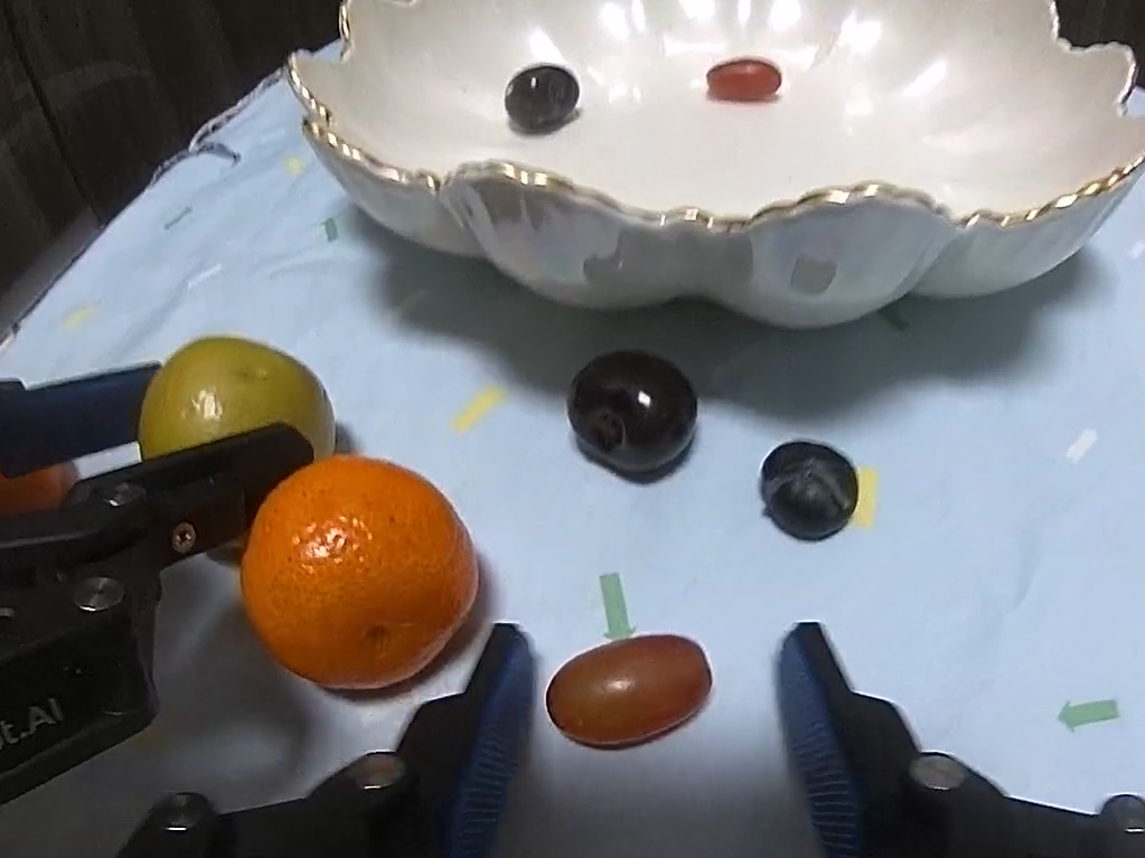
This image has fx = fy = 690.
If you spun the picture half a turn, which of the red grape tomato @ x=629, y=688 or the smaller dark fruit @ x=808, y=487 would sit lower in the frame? the smaller dark fruit
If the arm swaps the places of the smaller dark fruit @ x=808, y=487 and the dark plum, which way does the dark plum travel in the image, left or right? right
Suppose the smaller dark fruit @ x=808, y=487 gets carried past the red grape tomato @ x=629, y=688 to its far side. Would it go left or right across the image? left
